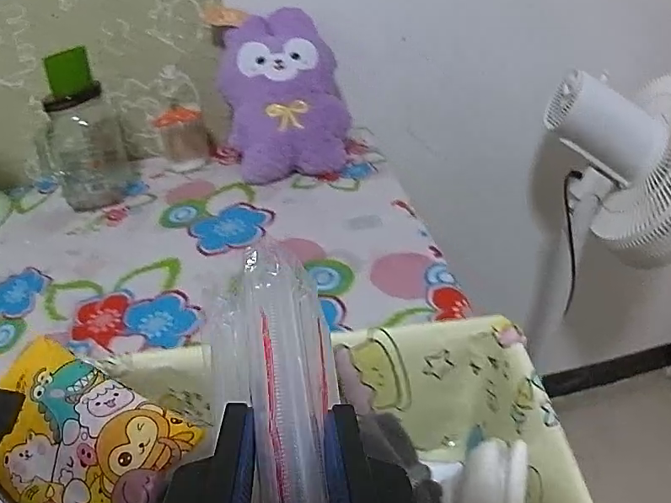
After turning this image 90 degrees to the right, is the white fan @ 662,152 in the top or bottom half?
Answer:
Bottom.
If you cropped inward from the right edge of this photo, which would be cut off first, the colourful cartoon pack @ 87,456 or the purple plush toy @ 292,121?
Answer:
The purple plush toy.
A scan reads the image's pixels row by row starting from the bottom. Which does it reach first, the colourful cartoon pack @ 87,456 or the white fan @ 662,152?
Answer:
The colourful cartoon pack.
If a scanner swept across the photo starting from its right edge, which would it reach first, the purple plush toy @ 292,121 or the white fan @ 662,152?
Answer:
The white fan.
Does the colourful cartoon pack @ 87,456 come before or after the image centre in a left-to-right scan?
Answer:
Before.
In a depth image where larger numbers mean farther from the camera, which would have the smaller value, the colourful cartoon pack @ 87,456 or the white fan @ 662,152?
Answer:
The colourful cartoon pack.
